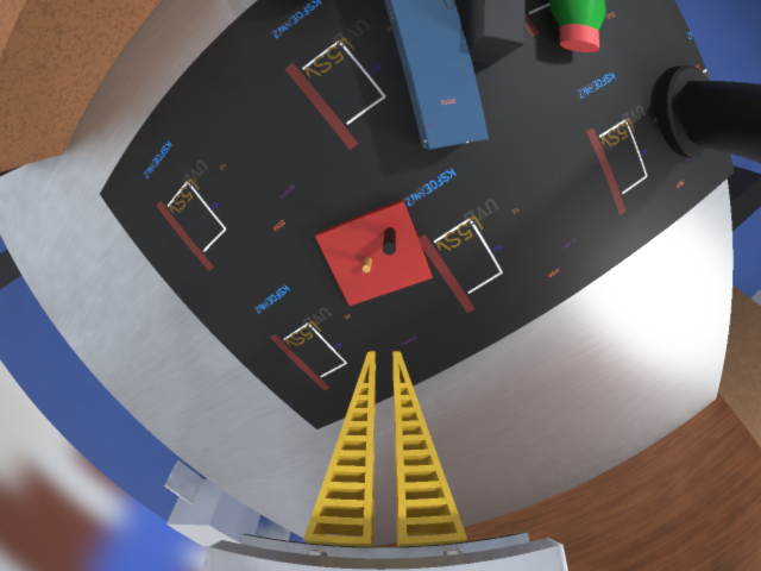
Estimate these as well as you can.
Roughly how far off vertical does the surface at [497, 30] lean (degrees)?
89 deg.
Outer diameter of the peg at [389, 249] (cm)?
1 centimeter.
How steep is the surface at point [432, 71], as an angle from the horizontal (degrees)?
0 deg.
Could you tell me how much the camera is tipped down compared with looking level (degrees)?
64 deg.
